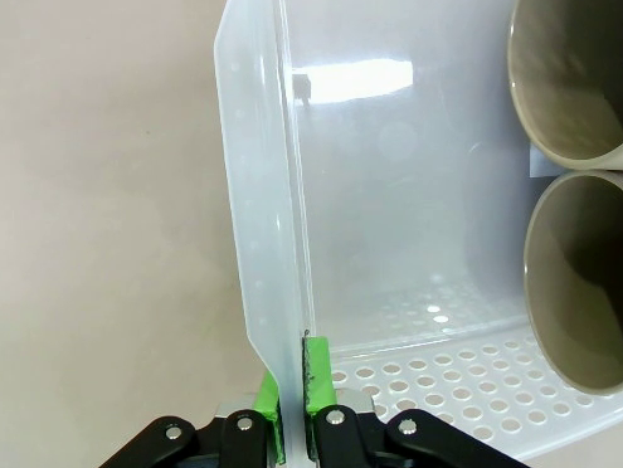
Looking at this photo, what's the depth of the surface at x=598, y=92? I need it in inches. Return JSON.

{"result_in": 6.3}

In this picture, how far from the camera is the surface at x=290, y=376? I need it in inches. Return JSON.

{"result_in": 4.5}

Okay, the surface at x=185, y=82 versus the surface at x=120, y=352: which one's closer to the camera? Return JSON.

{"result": "surface at x=185, y=82"}

The surface at x=52, y=166 is how far from the camera? I need it in inches. Return JSON.

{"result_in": 7.4}

